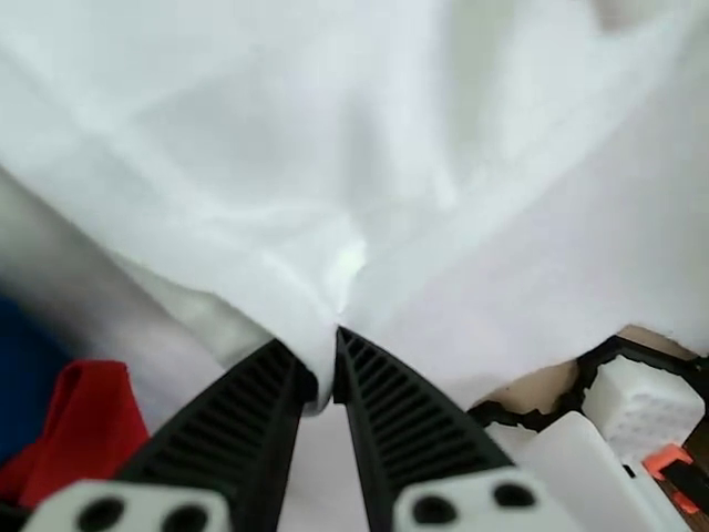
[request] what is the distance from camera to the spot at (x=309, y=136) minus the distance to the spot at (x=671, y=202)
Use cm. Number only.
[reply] -4
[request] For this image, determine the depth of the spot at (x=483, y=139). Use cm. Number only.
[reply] 13
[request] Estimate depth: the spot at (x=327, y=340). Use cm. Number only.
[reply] 13
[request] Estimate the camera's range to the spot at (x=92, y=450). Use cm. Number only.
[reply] 11
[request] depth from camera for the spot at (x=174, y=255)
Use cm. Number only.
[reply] 12
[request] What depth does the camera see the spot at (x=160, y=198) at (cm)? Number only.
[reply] 12
